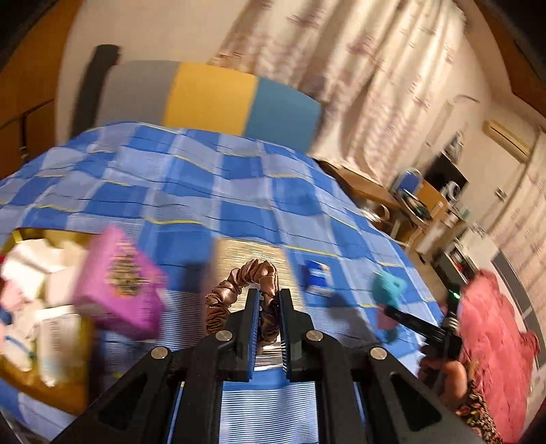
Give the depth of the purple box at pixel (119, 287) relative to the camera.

About 7.3 in from the camera.

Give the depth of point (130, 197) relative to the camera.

About 16.4 in from the camera.

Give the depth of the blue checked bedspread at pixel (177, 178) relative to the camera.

About 22.0 in from the camera.

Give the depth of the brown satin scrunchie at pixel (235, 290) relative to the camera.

About 5.7 in from the camera.

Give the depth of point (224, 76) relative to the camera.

About 29.3 in from the camera.

